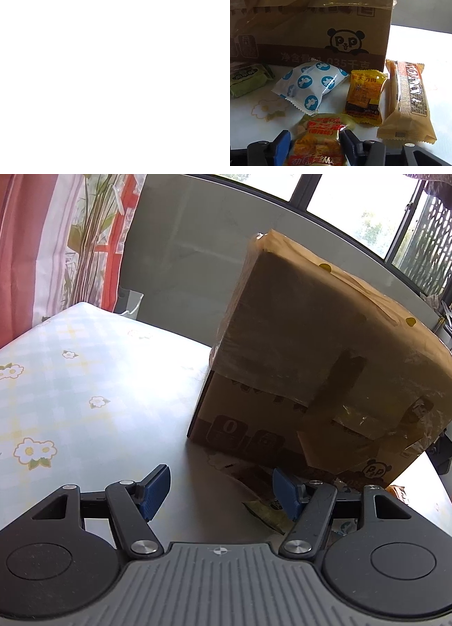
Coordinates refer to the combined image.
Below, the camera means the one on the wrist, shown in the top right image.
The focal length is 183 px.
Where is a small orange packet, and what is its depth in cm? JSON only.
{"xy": [366, 97], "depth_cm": 18.3}
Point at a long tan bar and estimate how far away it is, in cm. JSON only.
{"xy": [406, 101], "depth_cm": 16.0}
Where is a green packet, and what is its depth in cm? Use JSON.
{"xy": [246, 81], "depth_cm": 22.9}
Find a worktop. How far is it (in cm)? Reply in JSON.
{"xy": [451, 79], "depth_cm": 22.6}
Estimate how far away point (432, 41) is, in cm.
33.1
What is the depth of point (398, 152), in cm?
8.5
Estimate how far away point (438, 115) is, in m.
0.176
